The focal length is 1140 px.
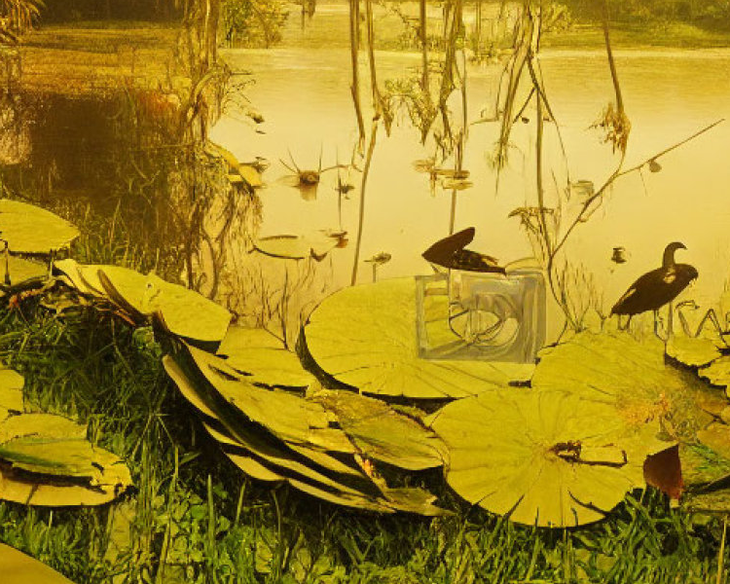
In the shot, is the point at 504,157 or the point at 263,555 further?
the point at 504,157

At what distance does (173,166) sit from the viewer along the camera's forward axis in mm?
1980

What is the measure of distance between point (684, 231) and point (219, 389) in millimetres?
832

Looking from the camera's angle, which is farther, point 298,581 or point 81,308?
point 81,308

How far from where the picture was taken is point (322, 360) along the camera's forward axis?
1800mm

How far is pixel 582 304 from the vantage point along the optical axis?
190 cm

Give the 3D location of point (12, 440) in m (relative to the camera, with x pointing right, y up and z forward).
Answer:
(-0.48, -0.20, 1.56)

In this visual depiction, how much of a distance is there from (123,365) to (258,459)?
0.33 meters

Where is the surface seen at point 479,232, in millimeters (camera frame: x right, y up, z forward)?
(191, 100, 1910)

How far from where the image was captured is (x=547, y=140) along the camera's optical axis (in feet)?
6.24

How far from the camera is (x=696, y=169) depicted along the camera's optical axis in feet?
6.21

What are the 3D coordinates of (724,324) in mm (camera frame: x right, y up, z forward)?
(585, -53, 1858)

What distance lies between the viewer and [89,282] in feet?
5.83

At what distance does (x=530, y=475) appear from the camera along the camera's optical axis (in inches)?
62.0

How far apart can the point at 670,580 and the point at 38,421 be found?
2.90ft

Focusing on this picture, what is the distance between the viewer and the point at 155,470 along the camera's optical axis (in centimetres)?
161

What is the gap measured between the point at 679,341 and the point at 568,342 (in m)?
0.18

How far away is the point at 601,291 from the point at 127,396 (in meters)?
0.79

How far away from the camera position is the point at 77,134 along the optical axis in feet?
6.53

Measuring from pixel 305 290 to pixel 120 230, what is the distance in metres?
0.34

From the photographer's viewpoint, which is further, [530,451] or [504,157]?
[504,157]
